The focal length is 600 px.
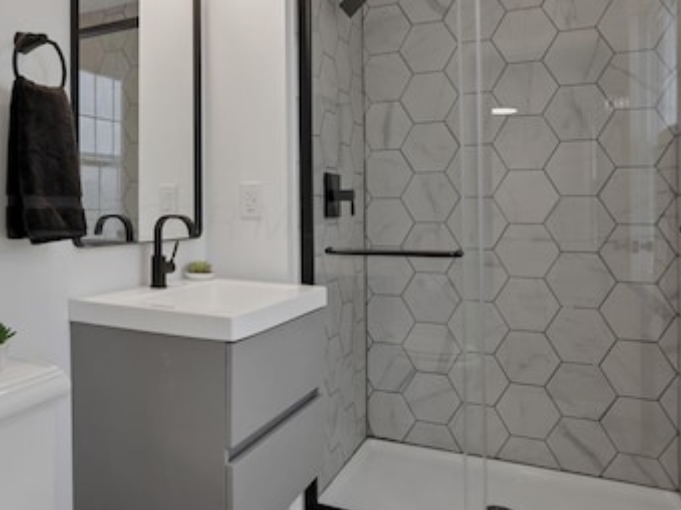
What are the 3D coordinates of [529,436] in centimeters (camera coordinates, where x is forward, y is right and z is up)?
(262, 71, -71)

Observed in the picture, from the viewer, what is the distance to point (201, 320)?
4.65 feet

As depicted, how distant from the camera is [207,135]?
2.18 m

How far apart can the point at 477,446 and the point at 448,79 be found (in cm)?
142

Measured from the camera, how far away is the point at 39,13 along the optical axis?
1400 millimetres

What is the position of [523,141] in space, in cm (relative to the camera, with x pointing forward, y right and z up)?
(246, 67, 44)

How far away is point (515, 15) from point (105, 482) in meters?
2.14

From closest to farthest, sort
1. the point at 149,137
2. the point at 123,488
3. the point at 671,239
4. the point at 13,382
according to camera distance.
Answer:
the point at 13,382 < the point at 123,488 < the point at 149,137 < the point at 671,239

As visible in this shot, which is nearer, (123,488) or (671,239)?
(123,488)

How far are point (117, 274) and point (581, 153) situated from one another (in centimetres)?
173

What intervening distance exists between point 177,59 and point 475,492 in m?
1.88

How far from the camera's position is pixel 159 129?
191 cm

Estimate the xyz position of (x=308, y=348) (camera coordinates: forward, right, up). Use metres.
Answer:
(1.85, -0.11, -0.28)

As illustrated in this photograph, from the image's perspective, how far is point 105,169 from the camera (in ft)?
5.48

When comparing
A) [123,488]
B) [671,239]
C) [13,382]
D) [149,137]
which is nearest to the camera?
[13,382]

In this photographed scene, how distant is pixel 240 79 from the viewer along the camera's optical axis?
214cm

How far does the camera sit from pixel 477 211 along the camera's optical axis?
247cm

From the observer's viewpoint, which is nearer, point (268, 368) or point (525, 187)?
point (268, 368)

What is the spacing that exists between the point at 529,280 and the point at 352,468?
1.02 meters

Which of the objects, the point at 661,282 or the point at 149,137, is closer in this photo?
the point at 149,137

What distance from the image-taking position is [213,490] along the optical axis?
1.45 m

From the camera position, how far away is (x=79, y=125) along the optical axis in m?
1.55

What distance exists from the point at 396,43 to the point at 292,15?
21.7 inches
